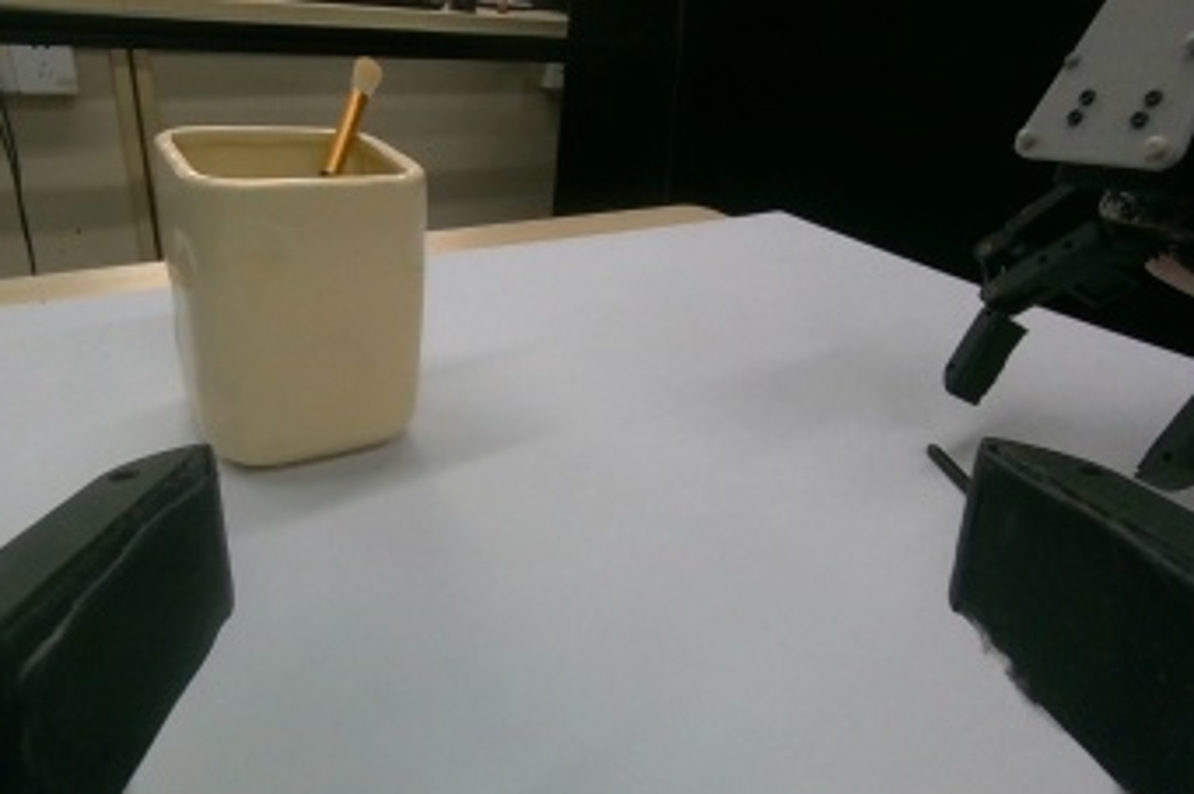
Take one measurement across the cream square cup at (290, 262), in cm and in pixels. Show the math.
Actual size ≈ 13.3 cm
Endpoints: (290, 127), (290, 459)
Size in pixels = 459 − 127 = 332 px
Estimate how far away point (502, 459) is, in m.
0.315
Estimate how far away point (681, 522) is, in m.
0.290
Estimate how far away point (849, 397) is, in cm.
39.5
